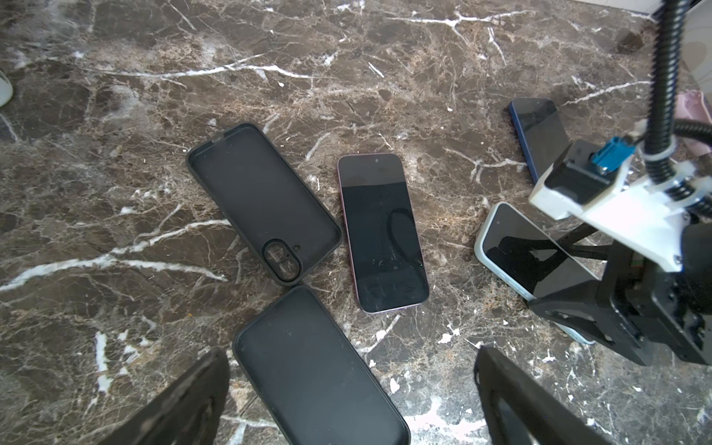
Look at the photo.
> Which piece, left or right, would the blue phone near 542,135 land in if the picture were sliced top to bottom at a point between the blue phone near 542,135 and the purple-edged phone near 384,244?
right
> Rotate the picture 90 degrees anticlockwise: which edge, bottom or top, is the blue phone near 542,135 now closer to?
top
